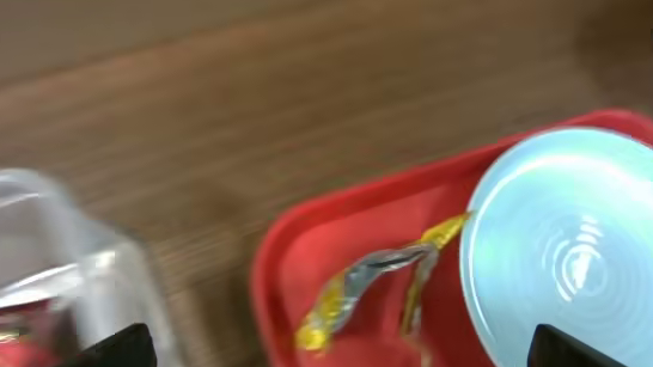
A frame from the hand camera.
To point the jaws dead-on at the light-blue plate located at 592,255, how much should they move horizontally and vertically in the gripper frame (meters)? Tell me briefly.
You'd move 0.164 meters to the right and 0.069 meters down.
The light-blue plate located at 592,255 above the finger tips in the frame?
Yes.
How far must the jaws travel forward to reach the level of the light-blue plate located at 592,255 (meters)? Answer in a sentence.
Ignoring sideways offset, the light-blue plate located at 592,255 is ahead of the fingertips along the gripper's axis by 0.144 meters.
